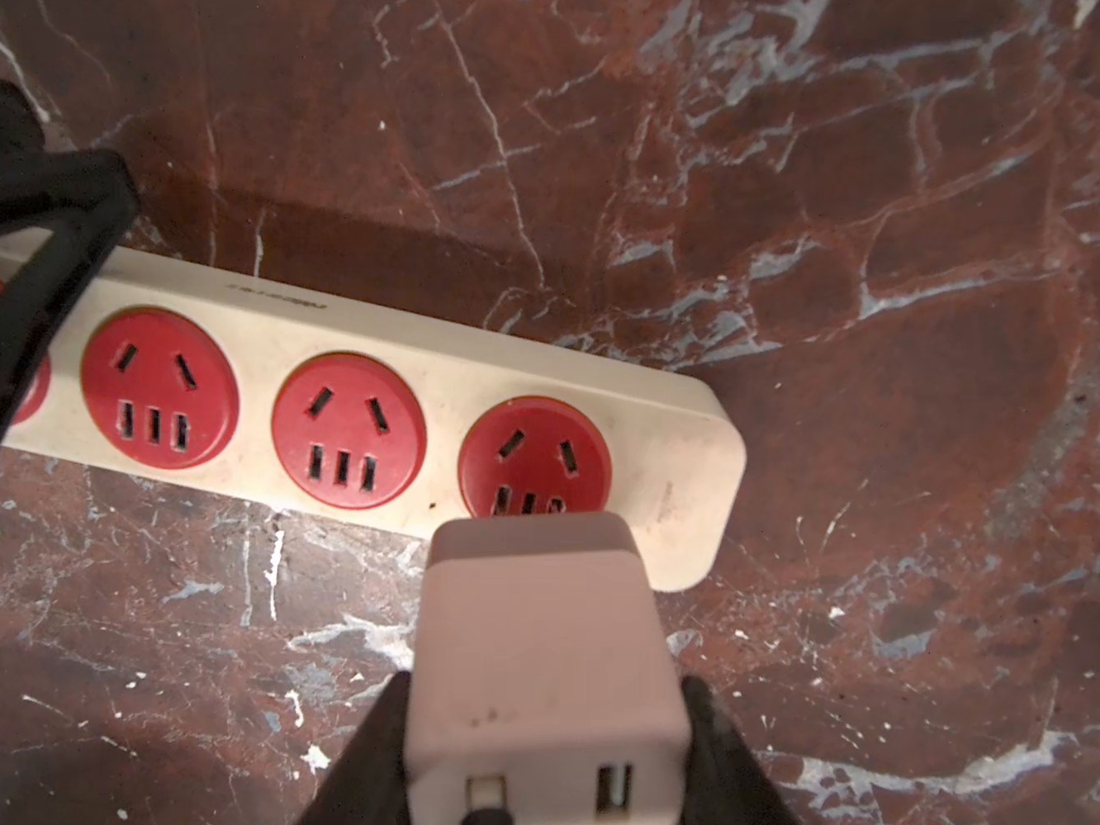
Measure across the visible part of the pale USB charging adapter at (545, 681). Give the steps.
Actual span ≈ 4.0 cm
Edges: (410, 693), (675, 670)
Span in pixels = √((675 − 410)² + (693 − 670)²) = 266 px
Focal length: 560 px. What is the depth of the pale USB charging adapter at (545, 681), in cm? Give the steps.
Depth = focal length × actual span ÷ span in pixels = 560 × 4.0 ÷ 266 = 8.4 cm
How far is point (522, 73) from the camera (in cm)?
13.6
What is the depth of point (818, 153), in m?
0.139
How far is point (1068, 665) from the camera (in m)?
0.176
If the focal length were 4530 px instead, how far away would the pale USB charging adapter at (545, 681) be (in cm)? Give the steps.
Depth = focal length × actual span ÷ span in pixels = 4530 × 4.0 ÷ 266 = 68.1 cm
